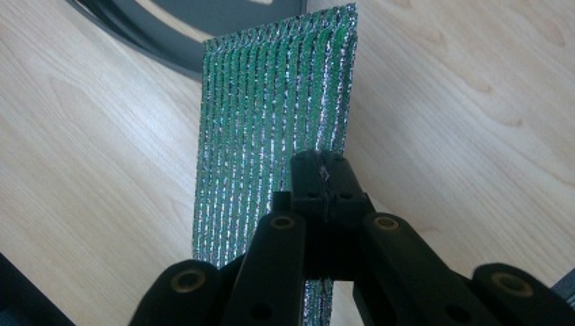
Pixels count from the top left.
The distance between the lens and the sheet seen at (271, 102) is 12.5 centimeters.
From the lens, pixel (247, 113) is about 13.7 centimeters away.
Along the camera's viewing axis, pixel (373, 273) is 6.8 centimeters out.
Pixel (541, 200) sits 21.4 centimeters from the camera.
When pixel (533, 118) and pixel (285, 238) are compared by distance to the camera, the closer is pixel (285, 238).
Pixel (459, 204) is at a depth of 21.6 centimeters.
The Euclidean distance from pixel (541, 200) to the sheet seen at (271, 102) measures 21.9 centimeters.
